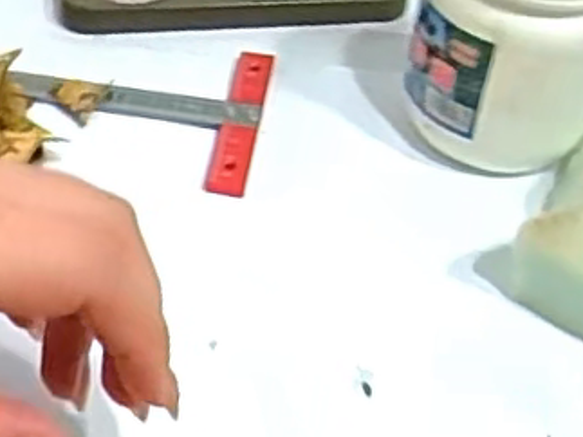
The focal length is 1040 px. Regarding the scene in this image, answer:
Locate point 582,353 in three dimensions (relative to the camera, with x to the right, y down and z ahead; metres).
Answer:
(0.099, 0.046, 0.358)

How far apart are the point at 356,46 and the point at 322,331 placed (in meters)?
0.171

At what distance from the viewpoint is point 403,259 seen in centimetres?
37.8

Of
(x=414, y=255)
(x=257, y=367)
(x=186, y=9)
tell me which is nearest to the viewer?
(x=257, y=367)

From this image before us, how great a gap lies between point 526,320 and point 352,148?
3.86 inches

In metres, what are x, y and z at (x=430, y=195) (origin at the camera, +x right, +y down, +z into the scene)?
(0.054, -0.009, 0.403)

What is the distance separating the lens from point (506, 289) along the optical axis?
0.371 m

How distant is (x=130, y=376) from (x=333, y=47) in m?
0.248

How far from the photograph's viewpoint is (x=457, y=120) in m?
0.396

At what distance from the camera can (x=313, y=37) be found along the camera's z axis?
47.8cm

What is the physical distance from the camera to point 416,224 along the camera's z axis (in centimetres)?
39.0

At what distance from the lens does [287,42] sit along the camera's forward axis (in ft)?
1.554

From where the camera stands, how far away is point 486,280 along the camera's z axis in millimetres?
375

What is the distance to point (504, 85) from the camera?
37.8cm

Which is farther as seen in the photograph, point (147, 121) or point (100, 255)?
point (147, 121)

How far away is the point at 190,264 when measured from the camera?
1.203ft

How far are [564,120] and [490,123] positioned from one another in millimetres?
28

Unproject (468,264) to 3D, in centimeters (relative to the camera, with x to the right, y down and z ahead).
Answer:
(6.4, 1.7, 38.0)

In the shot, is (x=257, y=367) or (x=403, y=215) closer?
(x=257, y=367)

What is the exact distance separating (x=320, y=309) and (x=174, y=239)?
0.061 meters

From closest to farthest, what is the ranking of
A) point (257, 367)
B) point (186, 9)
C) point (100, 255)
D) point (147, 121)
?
point (100, 255) < point (257, 367) < point (147, 121) < point (186, 9)

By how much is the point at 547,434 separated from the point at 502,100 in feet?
0.402
